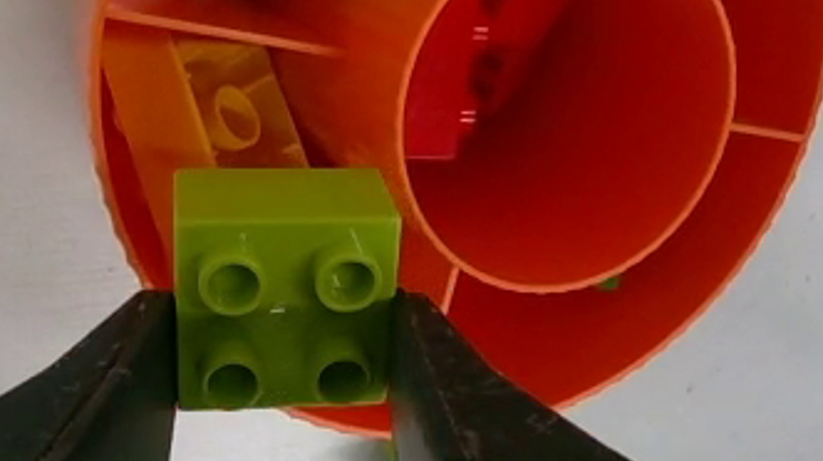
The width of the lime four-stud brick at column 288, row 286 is three centimetres.
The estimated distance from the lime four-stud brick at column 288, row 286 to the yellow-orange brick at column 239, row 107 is six centimetres.
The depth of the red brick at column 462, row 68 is eighteen centimetres.
